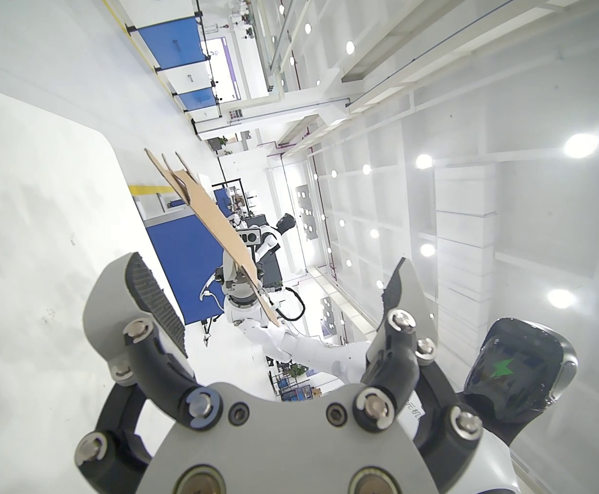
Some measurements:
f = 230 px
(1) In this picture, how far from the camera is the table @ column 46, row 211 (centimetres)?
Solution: 31.2 centimetres
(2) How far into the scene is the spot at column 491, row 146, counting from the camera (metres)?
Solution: 2.924 metres
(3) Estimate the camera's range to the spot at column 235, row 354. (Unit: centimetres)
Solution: 404.3 centimetres
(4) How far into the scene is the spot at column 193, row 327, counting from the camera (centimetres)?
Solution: 261.2 centimetres
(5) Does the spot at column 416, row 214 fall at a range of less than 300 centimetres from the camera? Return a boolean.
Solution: False
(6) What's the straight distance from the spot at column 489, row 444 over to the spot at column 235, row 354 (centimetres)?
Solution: 427.7 centimetres
